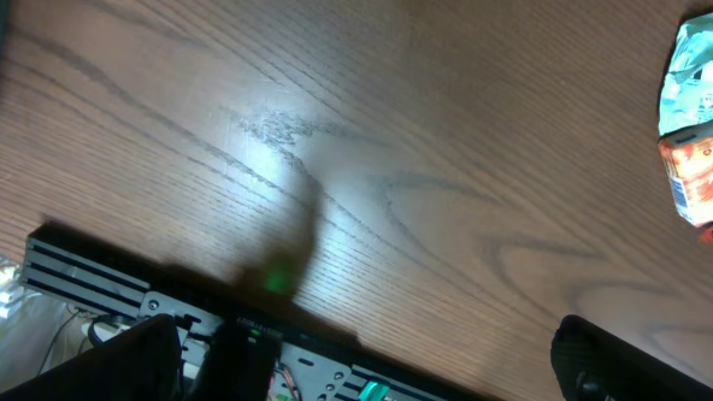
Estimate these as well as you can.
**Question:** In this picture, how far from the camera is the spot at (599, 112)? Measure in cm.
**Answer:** Roughly 28.5 cm from the viewpoint.

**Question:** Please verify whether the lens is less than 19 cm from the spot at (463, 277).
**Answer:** nope

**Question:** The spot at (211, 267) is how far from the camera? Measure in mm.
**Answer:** Approximately 358 mm.

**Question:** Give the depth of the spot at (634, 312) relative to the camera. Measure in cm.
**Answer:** About 37.1 cm from the camera.

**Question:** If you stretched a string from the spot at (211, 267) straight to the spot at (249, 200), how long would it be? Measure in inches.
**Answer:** 3.3 in or so.

